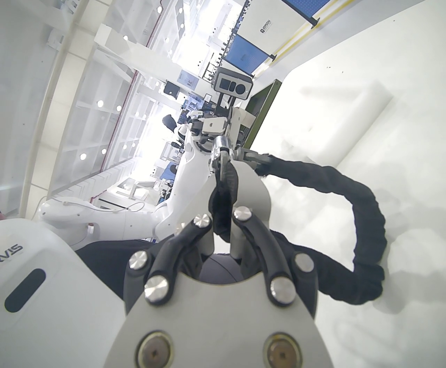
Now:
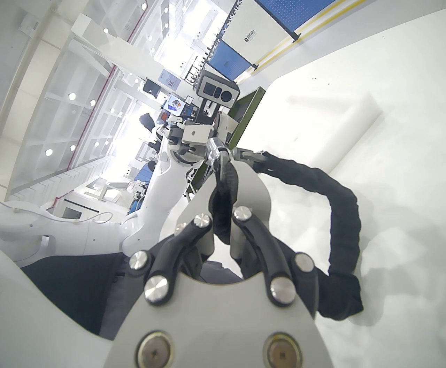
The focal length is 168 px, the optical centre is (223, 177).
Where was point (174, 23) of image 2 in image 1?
[189, 23]
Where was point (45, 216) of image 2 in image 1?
[90, 207]
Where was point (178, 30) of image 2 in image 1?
[193, 29]
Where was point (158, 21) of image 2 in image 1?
[173, 22]
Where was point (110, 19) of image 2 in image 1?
[129, 26]
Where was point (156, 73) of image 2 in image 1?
[175, 74]
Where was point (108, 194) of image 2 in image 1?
[137, 193]
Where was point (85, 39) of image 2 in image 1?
[108, 48]
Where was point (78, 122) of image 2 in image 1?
[107, 127]
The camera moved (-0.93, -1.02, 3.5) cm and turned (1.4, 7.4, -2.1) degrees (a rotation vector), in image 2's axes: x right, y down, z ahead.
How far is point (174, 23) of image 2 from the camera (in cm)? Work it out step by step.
Match in image 1: (189, 23)
Lens distortion: too large to triangulate
Estimated depth ~ 569.4 cm
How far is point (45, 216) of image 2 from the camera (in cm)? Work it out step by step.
Match in image 1: (90, 207)
Lens distortion: too large to triangulate
Estimated depth ~ 34.3 cm
